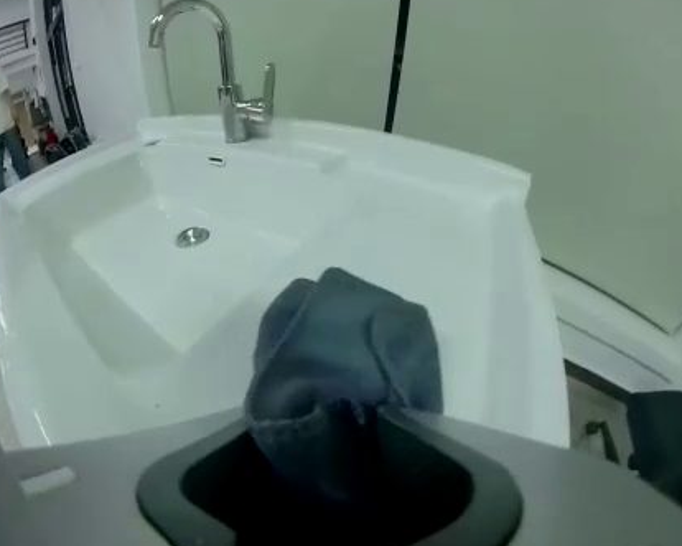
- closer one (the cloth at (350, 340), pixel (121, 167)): cloth at (350, 340)
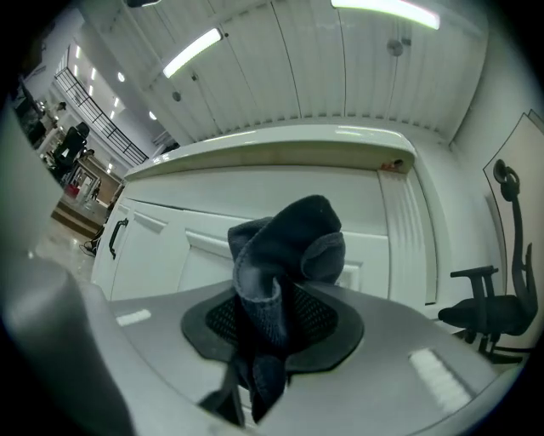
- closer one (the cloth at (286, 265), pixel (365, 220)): cloth at (286, 265)
